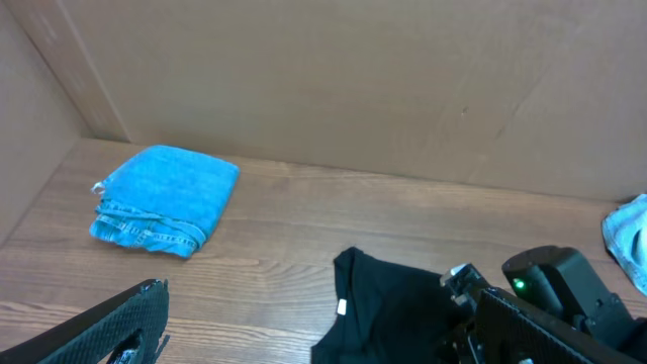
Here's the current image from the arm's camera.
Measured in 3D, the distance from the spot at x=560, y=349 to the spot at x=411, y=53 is 56.6cm.
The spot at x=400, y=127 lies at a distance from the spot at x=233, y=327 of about 50.1cm.
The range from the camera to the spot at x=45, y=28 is 56.3cm.
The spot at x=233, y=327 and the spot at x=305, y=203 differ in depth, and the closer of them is the spot at x=233, y=327.
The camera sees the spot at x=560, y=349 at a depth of 6.3cm.
